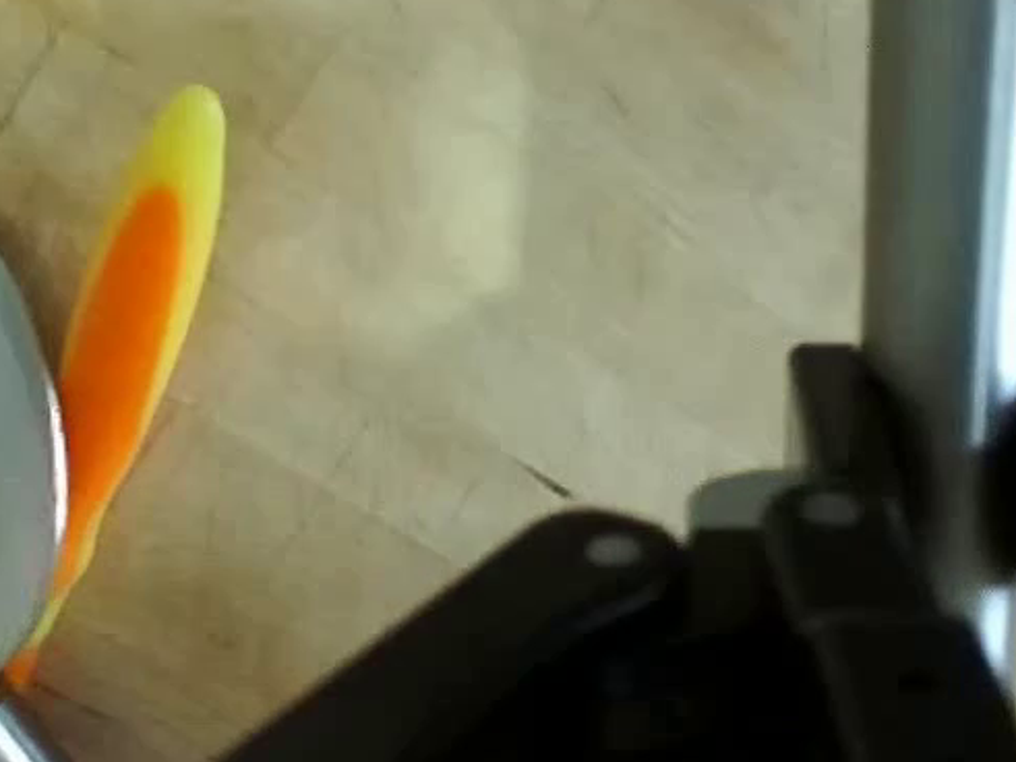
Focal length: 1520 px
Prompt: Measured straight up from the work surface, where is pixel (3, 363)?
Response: Its height is 19 millimetres.

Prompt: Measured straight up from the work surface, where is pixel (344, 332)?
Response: It's 0 millimetres up.

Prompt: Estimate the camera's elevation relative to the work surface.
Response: The camera is at 237 millimetres.

